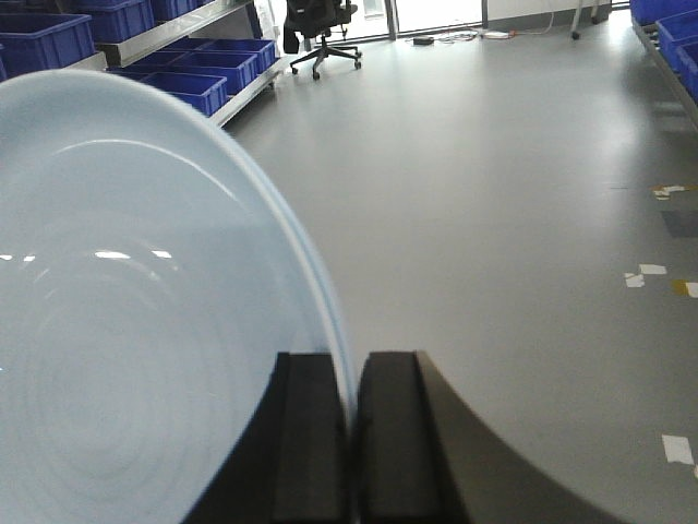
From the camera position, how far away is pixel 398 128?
121.72 inches

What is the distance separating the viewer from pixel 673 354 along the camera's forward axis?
134.8 cm

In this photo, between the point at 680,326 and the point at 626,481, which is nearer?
the point at 626,481

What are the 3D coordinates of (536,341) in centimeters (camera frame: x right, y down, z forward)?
(50.3, 25.7, 146.7)

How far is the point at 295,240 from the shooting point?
0.446 ft

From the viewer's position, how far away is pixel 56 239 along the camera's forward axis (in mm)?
189

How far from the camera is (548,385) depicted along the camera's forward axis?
1.333m

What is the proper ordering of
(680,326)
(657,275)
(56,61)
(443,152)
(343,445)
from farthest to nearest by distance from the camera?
(443,152) → (56,61) → (657,275) → (680,326) → (343,445)

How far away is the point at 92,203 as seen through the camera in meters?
0.179

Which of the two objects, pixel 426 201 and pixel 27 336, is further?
pixel 426 201

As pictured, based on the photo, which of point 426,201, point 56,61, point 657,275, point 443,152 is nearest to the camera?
point 657,275

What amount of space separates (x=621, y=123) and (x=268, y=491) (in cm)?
288.7

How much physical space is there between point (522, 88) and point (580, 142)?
2.925ft

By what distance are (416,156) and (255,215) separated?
102.44 inches

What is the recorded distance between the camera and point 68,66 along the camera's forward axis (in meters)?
2.004

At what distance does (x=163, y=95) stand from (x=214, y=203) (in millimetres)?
34

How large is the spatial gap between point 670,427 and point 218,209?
1309 millimetres

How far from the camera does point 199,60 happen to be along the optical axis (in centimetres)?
374.9

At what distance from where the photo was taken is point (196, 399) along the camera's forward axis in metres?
0.178

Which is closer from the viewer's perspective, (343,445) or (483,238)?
(343,445)

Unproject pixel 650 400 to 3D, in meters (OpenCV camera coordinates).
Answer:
(0.684, 0.351, 1.247)

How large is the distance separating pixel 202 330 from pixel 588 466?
1183 mm

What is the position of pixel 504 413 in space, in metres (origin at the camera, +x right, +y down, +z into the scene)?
(0.366, 0.394, 1.286)
